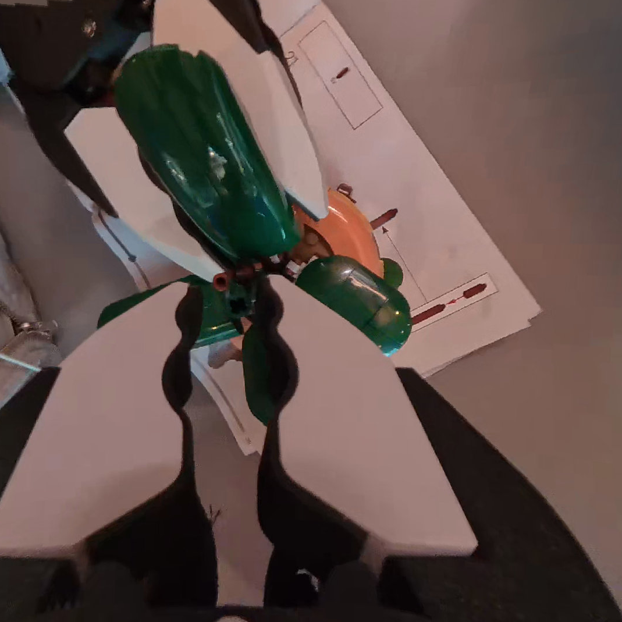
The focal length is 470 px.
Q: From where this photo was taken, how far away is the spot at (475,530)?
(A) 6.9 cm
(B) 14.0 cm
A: (A)
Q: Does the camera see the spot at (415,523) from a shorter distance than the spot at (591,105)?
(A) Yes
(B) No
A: (A)
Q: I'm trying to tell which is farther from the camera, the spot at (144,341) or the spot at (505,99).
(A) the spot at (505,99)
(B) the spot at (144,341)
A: (A)
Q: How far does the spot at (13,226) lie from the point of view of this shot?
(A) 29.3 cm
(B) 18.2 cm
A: (A)
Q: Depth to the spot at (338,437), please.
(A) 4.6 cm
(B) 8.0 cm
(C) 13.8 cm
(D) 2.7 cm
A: (B)
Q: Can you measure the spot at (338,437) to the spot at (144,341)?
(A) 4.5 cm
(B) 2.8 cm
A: (A)
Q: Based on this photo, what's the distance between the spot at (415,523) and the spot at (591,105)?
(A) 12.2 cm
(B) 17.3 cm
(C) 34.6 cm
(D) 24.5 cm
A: (D)
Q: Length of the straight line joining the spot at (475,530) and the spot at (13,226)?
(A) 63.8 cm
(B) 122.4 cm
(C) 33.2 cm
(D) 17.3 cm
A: (C)
